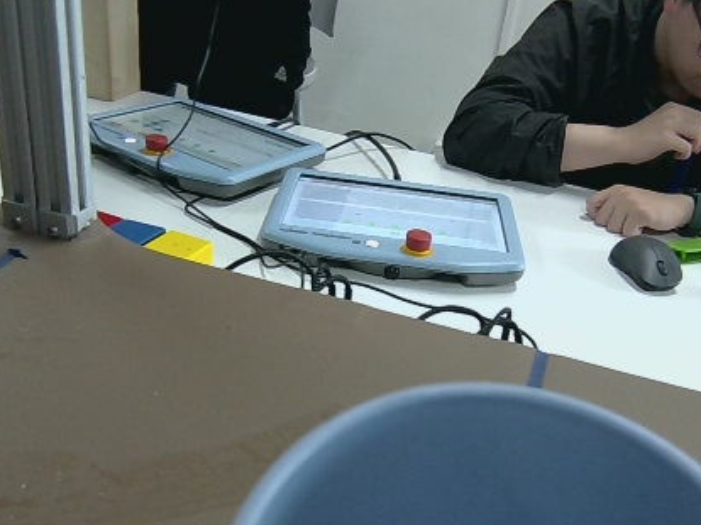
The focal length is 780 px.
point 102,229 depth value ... 25 in.
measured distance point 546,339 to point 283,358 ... 14 in.
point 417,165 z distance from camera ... 47 in.
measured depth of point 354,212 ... 37 in.
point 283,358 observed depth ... 21 in.
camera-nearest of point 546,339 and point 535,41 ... Point 546,339.
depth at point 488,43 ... 94 in.
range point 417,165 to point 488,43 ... 52 in.
